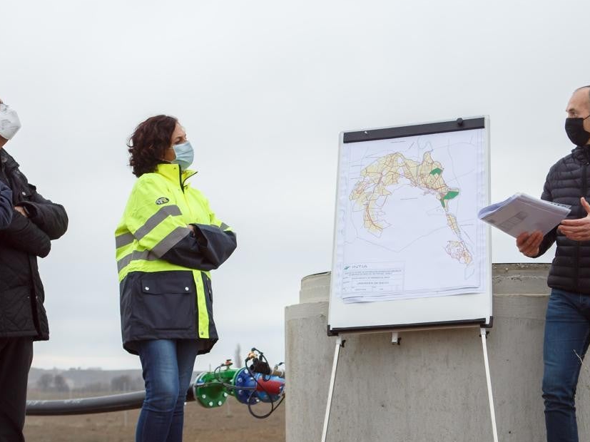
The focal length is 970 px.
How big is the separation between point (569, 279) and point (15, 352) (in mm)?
2451

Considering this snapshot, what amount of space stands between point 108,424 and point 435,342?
33.4 m

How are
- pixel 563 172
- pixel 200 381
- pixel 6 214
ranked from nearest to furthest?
pixel 6 214, pixel 563 172, pixel 200 381

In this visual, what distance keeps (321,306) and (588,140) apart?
1.63 meters

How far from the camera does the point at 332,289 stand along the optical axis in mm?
4872

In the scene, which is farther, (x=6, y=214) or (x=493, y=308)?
(x=493, y=308)

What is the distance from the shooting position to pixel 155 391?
4.24m

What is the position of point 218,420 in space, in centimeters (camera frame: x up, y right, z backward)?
(-698, -267, -3389)

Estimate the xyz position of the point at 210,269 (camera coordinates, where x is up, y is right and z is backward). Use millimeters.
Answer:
(-228, -398, -4584)

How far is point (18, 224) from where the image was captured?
411 cm

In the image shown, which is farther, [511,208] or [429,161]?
[429,161]

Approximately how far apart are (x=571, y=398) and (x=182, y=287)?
182 centimetres

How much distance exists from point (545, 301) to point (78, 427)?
31890 millimetres

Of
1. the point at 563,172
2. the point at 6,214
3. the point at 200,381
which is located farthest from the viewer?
the point at 200,381

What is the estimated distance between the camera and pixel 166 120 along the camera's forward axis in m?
4.83

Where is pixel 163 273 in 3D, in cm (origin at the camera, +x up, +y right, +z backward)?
(-24, -60, -443)

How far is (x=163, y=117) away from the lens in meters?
4.84

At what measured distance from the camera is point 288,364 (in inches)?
212

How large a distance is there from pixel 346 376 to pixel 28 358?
1.64 m

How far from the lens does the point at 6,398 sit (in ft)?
13.6

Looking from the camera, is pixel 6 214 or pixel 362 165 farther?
pixel 362 165

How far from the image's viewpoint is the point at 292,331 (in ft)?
17.6

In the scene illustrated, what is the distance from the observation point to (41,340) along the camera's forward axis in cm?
426
